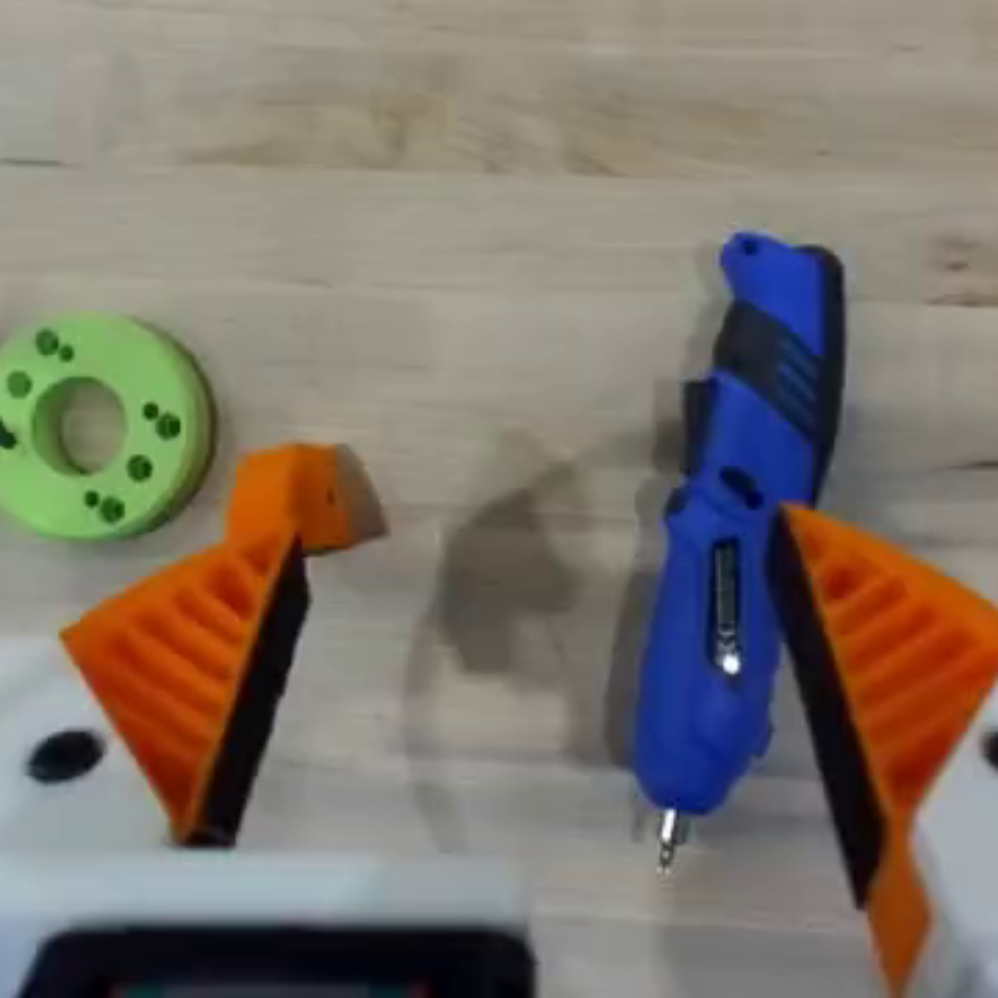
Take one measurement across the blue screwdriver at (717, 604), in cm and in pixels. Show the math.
Physical span ≈ 22.2 cm
Edge pixels: (660, 868), (795, 247)
Span in pixels = sqrt((795 - 660)^2 + (868 - 247)^2) = 636 px
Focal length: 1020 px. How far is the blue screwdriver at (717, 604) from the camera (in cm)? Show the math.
Distance from the camera = focal length * physical span / span in pixels = 1020 * 22.2 / 636 = 35.6 cm
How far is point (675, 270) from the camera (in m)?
0.386
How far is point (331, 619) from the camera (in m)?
0.393
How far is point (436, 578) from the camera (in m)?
0.391
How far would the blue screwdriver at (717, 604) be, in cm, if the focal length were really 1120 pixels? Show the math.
Distance from the camera = focal length * physical span / span in pixels = 1120 * 22.2 / 636 = 39.1 cm
